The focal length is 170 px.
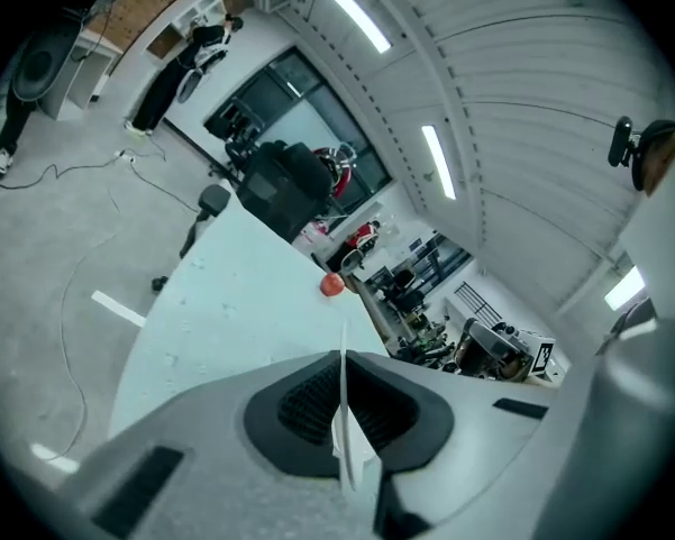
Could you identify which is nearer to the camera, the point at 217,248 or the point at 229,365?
the point at 229,365

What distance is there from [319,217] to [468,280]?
7.630m

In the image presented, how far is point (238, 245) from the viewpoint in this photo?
1.147 feet

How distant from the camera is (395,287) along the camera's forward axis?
5886 mm

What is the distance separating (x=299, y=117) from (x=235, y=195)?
3200 mm

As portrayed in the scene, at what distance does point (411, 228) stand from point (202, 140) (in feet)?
17.134

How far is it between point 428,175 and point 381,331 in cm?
293.2

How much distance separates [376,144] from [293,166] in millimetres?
3292

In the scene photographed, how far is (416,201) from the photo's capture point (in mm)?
4026

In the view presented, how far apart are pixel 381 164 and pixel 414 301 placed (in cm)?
414.0

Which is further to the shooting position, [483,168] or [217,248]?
[483,168]

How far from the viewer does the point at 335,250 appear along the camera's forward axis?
12.258 feet

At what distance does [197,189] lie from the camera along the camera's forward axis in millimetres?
1566

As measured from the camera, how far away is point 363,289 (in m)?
4.229

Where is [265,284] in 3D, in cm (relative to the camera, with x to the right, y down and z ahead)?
(-15.4, 3.2, 34.7)

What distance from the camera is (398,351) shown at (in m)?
2.653

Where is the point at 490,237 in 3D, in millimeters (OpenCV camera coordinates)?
(2880, -606, 2549)

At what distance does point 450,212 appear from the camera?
3268 millimetres

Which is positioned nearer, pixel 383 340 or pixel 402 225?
pixel 383 340

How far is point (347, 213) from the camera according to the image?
4038mm

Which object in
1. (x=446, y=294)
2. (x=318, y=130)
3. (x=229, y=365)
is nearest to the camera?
(x=229, y=365)

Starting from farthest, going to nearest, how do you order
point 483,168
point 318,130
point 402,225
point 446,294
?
point 446,294 → point 402,225 → point 318,130 → point 483,168

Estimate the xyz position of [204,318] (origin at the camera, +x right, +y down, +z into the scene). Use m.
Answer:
(-0.175, 0.065, 0.188)
